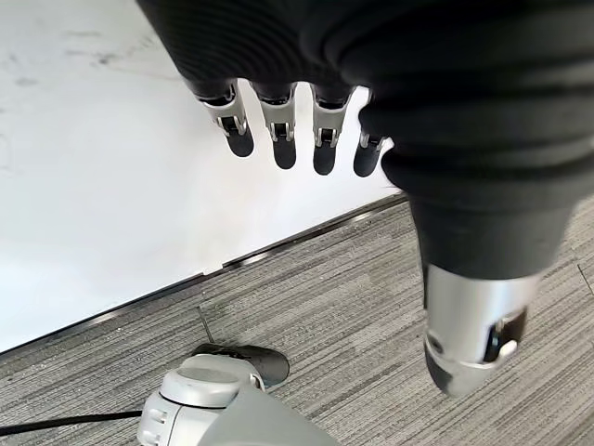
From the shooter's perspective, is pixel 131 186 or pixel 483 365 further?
pixel 131 186

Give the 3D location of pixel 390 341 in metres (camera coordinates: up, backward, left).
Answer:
(-0.213, -0.610, -0.182)

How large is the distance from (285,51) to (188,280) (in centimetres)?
55.2

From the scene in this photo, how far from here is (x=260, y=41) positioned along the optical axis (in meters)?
0.07

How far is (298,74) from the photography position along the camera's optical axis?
0.08 metres

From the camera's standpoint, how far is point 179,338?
1.800 ft

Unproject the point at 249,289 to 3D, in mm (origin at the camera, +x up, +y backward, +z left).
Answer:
(-101, -589, 110)

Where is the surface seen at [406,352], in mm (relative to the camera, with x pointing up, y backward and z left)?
(-237, -610, -217)

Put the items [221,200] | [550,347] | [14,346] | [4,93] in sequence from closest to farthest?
1. [4,93]
2. [221,200]
3. [14,346]
4. [550,347]

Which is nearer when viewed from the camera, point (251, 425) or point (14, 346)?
point (251, 425)

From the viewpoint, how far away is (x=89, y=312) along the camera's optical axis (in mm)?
533

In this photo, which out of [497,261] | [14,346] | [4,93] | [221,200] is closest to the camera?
[497,261]

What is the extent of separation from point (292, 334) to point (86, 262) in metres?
0.37

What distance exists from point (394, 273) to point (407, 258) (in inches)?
1.87

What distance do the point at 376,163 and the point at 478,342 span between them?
13.7cm

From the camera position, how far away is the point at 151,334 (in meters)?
0.54

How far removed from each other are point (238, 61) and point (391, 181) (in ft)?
0.16

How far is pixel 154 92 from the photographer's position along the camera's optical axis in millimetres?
166

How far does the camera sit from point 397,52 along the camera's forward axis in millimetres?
49

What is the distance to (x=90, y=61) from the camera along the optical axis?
0.14 m

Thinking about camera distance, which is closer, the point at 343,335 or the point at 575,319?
the point at 343,335

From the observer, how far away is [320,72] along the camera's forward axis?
77 millimetres

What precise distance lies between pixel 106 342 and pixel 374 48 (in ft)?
2.11
